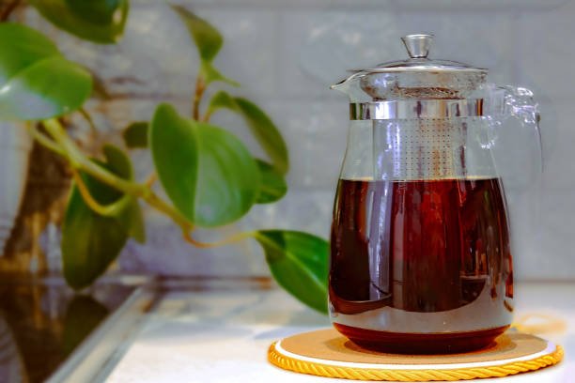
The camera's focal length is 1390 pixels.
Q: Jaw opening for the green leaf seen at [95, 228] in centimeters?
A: 6.7
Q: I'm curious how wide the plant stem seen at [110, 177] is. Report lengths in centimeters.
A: 0.9
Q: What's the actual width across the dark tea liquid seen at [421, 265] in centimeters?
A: 10.8
